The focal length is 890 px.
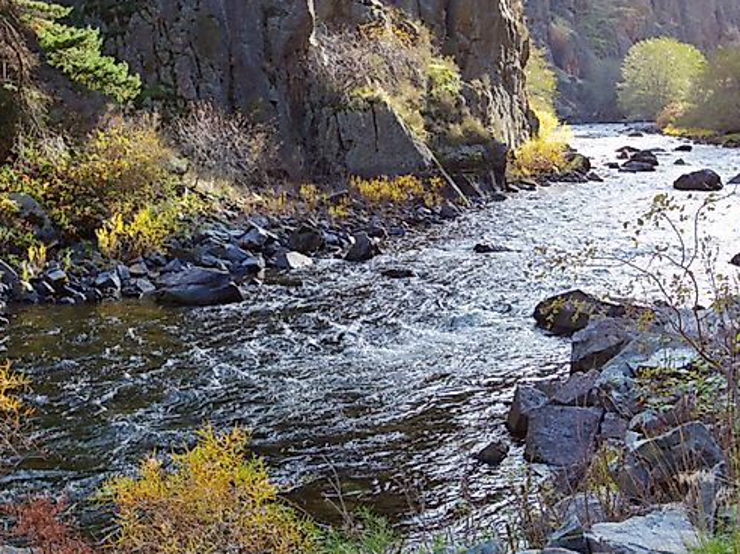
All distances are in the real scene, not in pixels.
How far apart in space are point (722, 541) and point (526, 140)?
43285 mm

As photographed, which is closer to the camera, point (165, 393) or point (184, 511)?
point (184, 511)

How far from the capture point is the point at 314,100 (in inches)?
1284

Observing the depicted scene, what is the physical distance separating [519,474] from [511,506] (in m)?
1.04

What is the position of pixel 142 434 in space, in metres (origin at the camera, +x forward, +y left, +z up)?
(11.43, 2.84, -1.97)

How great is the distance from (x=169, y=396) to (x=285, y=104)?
2081cm

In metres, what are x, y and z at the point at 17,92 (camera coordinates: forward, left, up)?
(22.76, 8.84, 4.66)

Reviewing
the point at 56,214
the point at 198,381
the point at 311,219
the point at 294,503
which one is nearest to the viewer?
the point at 294,503

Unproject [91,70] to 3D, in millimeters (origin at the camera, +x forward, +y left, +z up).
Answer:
(22435, 6931, 5178)

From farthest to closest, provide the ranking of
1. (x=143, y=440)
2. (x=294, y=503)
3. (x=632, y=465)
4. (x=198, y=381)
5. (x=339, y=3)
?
(x=339, y=3) → (x=198, y=381) → (x=143, y=440) → (x=294, y=503) → (x=632, y=465)

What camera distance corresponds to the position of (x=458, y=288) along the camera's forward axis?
19687 mm

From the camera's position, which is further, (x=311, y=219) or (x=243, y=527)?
(x=311, y=219)

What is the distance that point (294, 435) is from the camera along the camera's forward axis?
447 inches

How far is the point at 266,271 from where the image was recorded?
22.3 metres

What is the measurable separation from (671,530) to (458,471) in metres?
4.91

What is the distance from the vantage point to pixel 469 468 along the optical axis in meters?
10.1

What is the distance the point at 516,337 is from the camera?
15.7m

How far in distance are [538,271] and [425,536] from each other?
13.1m

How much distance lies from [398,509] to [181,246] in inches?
586

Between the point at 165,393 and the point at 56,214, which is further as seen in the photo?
the point at 56,214

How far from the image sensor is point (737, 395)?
8.05 m

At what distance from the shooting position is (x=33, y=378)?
1384cm

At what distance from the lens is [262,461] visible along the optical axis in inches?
379
